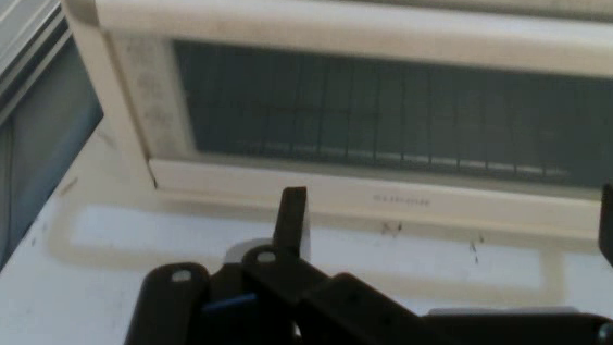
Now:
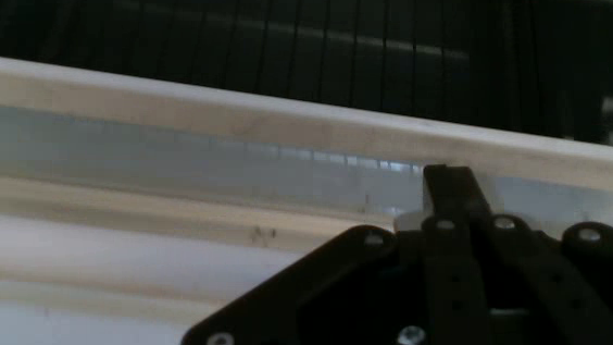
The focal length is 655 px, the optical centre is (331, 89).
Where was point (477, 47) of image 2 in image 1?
hidden
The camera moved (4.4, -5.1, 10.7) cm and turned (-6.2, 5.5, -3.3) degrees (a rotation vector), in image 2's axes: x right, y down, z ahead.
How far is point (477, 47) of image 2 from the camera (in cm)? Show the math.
In image 1: hidden, so can't triangulate
Depth ≈ 52.3 cm
